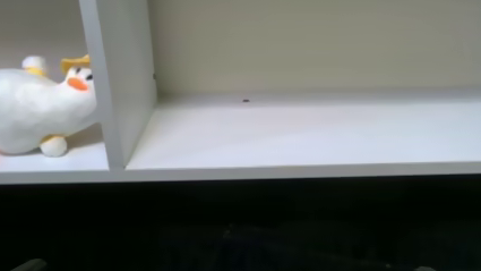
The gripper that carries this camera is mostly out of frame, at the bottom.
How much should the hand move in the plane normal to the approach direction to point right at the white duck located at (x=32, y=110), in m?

0.175 metres left, 0.043 metres down

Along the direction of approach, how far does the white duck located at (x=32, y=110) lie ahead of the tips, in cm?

22.2 centimetres

